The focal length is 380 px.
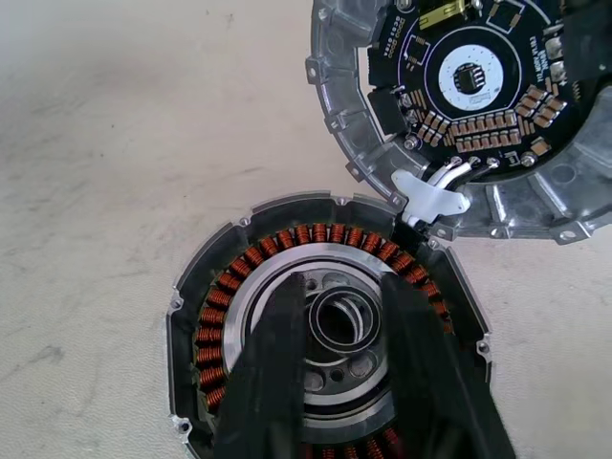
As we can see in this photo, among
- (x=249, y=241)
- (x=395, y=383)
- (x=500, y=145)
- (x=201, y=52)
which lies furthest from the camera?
(x=201, y=52)

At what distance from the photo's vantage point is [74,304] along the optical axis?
140mm

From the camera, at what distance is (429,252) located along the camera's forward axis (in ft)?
0.388

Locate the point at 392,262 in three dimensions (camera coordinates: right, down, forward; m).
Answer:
(0.027, 0.010, 0.110)

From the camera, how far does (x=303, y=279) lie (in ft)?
0.331

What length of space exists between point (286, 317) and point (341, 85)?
0.071 metres

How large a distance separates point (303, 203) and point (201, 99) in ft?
0.355

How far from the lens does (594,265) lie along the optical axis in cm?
14.1

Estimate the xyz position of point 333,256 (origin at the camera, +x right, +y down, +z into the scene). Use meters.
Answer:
(0.009, 0.008, 0.110)

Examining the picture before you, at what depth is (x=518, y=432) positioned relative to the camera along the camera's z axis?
0.373ft

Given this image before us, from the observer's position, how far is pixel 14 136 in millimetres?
192

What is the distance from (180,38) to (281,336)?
224 mm

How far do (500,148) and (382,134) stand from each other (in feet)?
0.108

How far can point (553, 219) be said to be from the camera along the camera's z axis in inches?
3.70

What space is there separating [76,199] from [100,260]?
38 mm

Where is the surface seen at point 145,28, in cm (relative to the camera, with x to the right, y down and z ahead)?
(-10.1, -12.9, 24.4)

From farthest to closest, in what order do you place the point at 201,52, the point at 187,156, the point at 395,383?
1. the point at 201,52
2. the point at 187,156
3. the point at 395,383

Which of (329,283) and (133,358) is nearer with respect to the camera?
(329,283)

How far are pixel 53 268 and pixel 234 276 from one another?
0.083 metres

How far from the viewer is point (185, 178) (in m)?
0.172

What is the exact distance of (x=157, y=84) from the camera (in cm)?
21.0

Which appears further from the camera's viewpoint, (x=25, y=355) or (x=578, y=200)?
(x=25, y=355)

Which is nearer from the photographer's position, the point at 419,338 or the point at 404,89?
the point at 419,338
